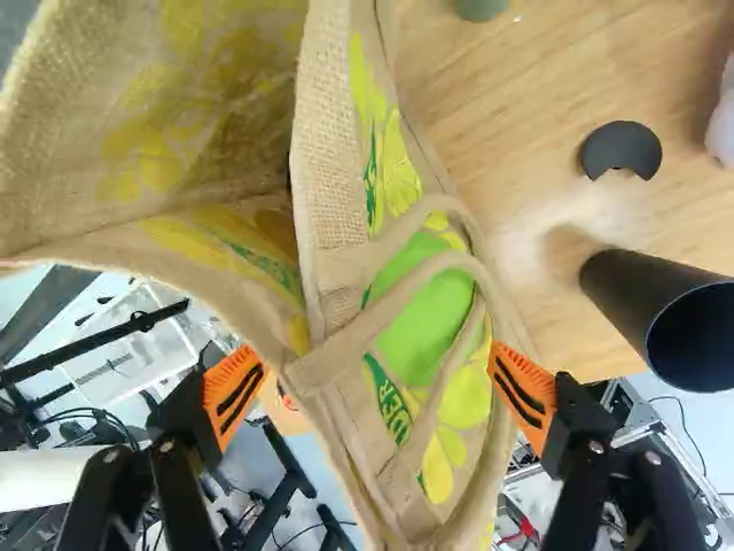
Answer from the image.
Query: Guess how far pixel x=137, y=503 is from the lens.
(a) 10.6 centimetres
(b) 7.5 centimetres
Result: b
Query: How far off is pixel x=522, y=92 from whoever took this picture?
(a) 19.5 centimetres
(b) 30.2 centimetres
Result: b
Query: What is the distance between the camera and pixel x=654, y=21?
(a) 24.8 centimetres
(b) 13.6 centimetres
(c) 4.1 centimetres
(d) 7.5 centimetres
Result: a
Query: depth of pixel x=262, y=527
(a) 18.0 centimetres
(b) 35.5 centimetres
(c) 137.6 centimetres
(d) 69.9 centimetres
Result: c
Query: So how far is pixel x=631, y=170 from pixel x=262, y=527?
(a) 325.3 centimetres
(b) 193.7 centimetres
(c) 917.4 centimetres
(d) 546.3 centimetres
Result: b
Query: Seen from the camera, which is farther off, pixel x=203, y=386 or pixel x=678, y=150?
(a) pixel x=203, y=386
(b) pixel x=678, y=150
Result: b
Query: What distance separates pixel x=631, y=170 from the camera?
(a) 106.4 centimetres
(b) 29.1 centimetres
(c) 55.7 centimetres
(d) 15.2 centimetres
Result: b
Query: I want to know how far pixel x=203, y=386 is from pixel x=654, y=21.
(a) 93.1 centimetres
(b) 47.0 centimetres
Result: b
